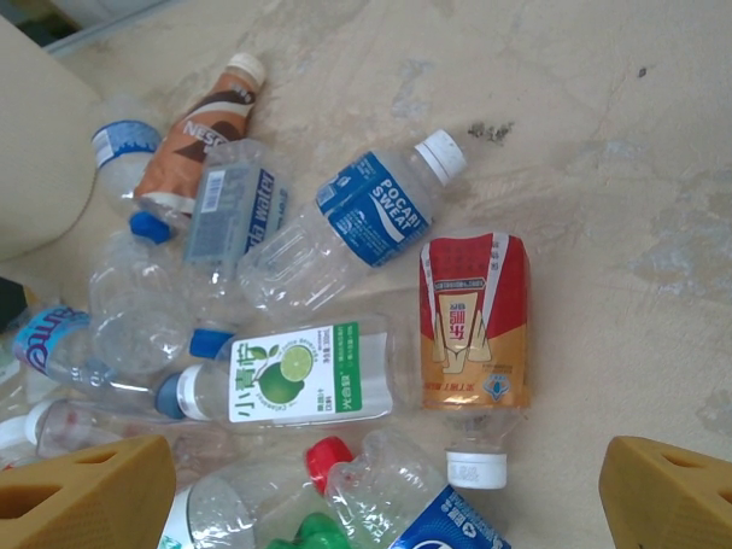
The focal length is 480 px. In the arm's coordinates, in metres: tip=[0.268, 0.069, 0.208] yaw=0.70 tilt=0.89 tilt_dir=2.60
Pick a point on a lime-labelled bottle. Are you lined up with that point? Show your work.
Lime-labelled bottle: at (290, 373)
Spot straight below the gripper: (512, 460)
Gap right in the image ~ -0.126 m
Gap up in the image ~ 0.050 m
Image right, in the arm's axes = (cos(yaw), sin(yaw)) = (cos(0.70), sin(0.70)) = (0.765, 0.644)
Image up, in the arm's axes = (-sin(yaw), cos(yaw)) = (-0.644, 0.765)
Move = gap right * image right + gap up * image up = -0.126 * (0.765, 0.644) + 0.050 * (-0.644, 0.765) = (-0.129, -0.043) m
New position = tip + move = (0.268, 0.069) + (-0.129, -0.043) = (0.139, 0.026) m
Length of the move = sqrt((-0.129)**2 + (-0.043)**2) = 0.136 m
Lined up (within 0.02 m)? 0.136 >= 0.02, so no
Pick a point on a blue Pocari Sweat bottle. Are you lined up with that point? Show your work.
Blue Pocari Sweat bottle: at (368, 216)
Spot straight below the gripper: (512, 460)
Gap right in the image ~ -0.065 m
Gap up in the image ~ 0.135 m
Image right, in the arm's axes = (cos(yaw), sin(yaw)) = (cos(0.70), sin(0.70)) = (0.765, 0.644)
Image up, in the arm's axes = (-sin(yaw), cos(yaw)) = (-0.644, 0.765)
Move = gap right * image right + gap up * image up = -0.065 * (0.765, 0.644) + 0.135 * (-0.644, 0.765) = (-0.137, 0.061) m
New position = tip + move = (0.268, 0.069) + (-0.137, 0.061) = (0.131, 0.130) m
Length of the move = sqrt((-0.137)**2 + 0.061**2) = 0.150 m
Lined up (within 0.02 m)? 0.150 >= 0.02, so no
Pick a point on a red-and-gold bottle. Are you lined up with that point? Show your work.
Red-and-gold bottle: at (473, 320)
Spot straight below the gripper: (512, 460)
Gap right in the image ~ -0.008 m
Gap up in the image ~ 0.066 m
Image right, in the arm's axes = (cos(yaw), sin(yaw)) = (cos(0.70), sin(0.70)) = (0.765, 0.644)
Image up, in the arm's axes = (-sin(yaw), cos(yaw)) = (-0.644, 0.765)
Move = gap right * image right + gap up * image up = -0.008 * (0.765, 0.644) + 0.066 * (-0.644, 0.765) = (-0.049, 0.045) m
New position = tip + move = (0.268, 0.069) + (-0.049, 0.045) = (0.219, 0.114) m
Length of the move = sqrt((-0.049)**2 + 0.045**2) = 0.067 m
Lined up (within 0.02 m)? 0.067 >= 0.02, so no
